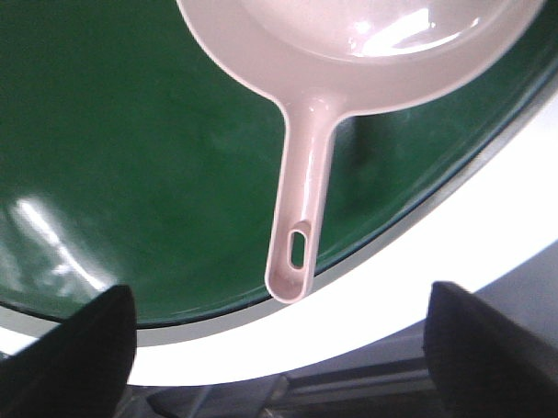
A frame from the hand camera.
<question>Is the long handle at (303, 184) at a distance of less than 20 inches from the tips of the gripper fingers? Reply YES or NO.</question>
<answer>YES</answer>
